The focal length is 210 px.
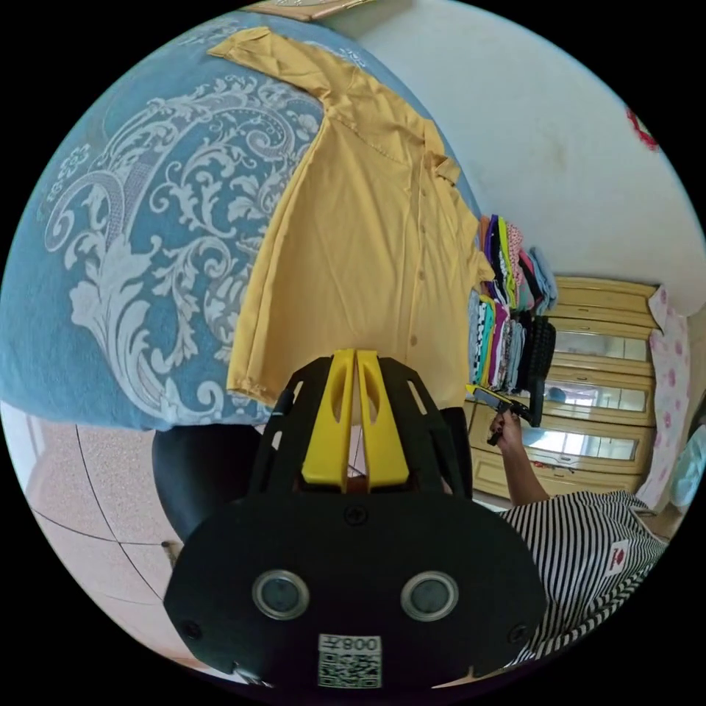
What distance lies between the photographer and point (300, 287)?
0.200 metres

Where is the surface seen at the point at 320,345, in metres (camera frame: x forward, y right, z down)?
(0.226, -0.039, -0.016)

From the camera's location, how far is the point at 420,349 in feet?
1.266

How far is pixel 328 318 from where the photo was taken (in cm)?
23.0

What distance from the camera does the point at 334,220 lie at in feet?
0.716

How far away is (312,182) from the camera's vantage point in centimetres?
18.6

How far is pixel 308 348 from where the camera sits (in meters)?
0.214

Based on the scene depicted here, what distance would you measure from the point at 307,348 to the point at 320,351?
17 millimetres

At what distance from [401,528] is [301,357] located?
185mm

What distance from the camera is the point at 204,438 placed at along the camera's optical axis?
150 millimetres

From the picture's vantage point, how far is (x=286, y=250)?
0.176 meters

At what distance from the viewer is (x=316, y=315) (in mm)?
218

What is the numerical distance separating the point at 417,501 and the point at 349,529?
2.1 cm

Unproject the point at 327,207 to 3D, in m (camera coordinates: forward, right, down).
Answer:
(0.208, -0.033, -0.182)

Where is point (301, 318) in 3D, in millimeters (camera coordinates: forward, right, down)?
(205, -55, -42)
